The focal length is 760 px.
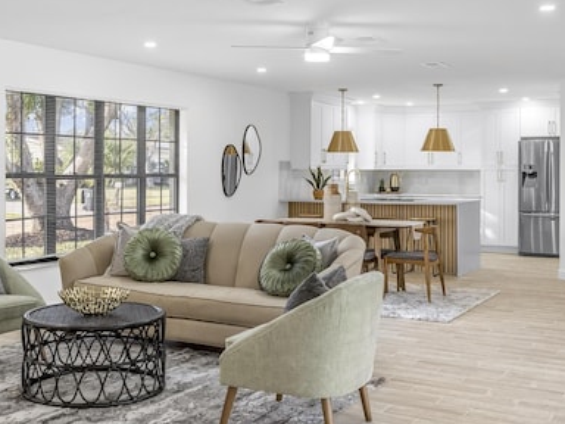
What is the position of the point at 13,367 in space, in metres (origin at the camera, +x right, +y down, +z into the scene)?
(-1.77, 1.02, 5.01)

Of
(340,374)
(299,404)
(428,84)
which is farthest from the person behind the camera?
(428,84)

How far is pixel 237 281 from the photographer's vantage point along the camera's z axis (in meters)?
5.77

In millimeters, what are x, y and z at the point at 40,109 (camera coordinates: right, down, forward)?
(-2266, -956, 7027)

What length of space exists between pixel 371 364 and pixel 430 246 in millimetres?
6094

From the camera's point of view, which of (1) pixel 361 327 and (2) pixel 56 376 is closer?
(1) pixel 361 327

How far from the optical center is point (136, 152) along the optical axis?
8222mm

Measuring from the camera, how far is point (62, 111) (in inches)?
285

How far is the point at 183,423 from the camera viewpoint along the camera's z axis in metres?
3.93

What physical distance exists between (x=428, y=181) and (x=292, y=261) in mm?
8626

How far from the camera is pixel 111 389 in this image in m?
4.50

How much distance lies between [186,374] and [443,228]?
5.50 metres

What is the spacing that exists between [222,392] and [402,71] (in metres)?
5.09

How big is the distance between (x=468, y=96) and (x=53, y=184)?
676 centimetres

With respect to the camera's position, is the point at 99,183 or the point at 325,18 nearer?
the point at 325,18

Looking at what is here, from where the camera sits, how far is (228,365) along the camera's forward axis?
3.69 m

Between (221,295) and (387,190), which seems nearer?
(221,295)

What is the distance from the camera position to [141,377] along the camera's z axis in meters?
4.48

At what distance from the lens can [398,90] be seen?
34.8ft

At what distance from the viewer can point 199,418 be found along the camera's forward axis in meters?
4.01

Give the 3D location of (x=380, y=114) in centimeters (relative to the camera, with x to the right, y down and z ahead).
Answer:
(171, -171, 1334)

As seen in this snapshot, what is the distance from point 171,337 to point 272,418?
1.58 meters

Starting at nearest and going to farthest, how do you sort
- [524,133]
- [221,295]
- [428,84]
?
1. [221,295]
2. [428,84]
3. [524,133]
